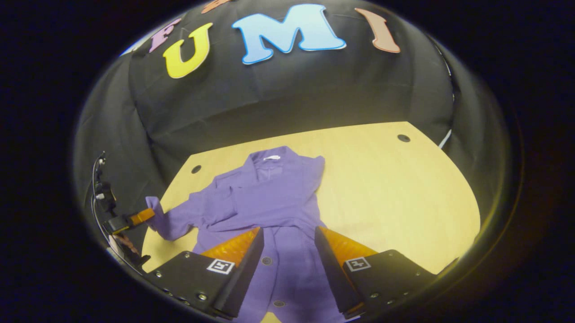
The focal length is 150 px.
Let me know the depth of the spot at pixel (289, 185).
Looks like 14.0 inches.
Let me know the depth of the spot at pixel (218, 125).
Looks like 23.0 inches.
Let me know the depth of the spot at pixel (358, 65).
Looks like 14.1 inches.
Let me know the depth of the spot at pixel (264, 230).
Looks like 10.3 inches.
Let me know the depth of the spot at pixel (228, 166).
Looks like 20.4 inches.
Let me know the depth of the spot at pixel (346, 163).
Looks like 15.9 inches.
